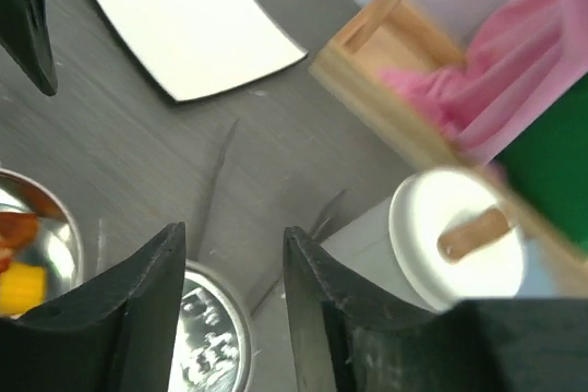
width of the brown strap at x=457, y=242 in scene = 0.02 metres
the round white lid at x=440, y=199 camera depth = 0.30 metres
